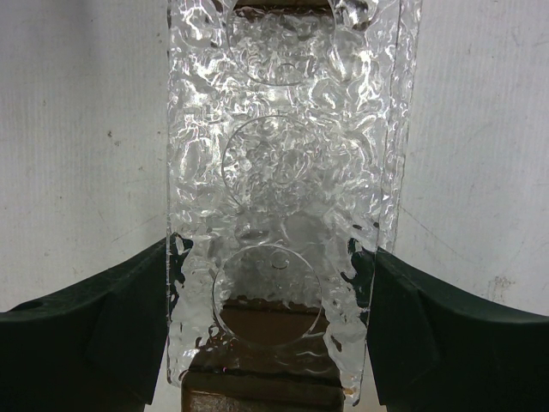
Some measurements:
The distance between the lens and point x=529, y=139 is 18 cm.
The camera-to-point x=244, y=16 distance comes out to 10 cm.
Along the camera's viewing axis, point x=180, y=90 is 11 cm out.
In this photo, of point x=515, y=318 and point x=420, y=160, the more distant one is point x=420, y=160.
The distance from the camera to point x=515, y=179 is 18 cm.
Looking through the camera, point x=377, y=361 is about 11 cm away.
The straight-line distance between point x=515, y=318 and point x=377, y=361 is 6 cm.
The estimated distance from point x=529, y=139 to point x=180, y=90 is 18 cm.
